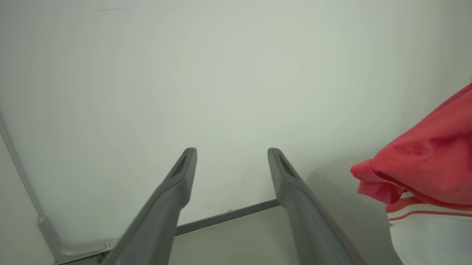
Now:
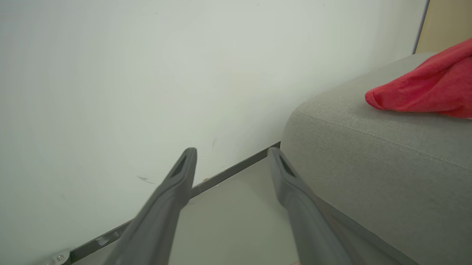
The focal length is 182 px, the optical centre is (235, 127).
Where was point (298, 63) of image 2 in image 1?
[327, 127]
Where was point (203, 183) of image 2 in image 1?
[227, 213]
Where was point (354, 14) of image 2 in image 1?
[387, 89]
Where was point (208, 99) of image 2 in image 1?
[246, 145]
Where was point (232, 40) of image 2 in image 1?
[272, 104]
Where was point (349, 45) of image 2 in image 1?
[380, 115]
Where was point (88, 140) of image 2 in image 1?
[157, 160]
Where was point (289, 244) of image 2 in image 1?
out of view
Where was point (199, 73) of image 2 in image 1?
[243, 125]
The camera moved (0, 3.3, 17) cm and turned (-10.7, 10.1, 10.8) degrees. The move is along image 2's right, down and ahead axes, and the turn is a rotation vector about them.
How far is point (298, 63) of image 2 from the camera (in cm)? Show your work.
Same point in image 1: (327, 127)
Lens distortion: small
Without the rotation = (327, 127) rotated by (10.7, -10.1, -10.8) degrees = (287, 80)
Disparity in y = 80 - 63 = 17 px
Pixels from centre = 80 - 127 = -47 px
Depth = (focal length * move down - pixels from centre * move ahead) / disparity = (182 * 3.3 - (-47) * 17) / 17 = (600.6 - (-799)) / 17 = 1399.6 / 17 = 82.3 cm
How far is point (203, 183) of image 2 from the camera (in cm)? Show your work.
Same point in image 1: (227, 213)
Lens distortion: small
Without the rotation = (227, 213) rotated by (10.7, -10.1, -10.8) degrees = (209, 178)
Disparity in x = 209 - 203 = 6 px, too small to triangulate
Estimated depth ≈ 75.8 cm
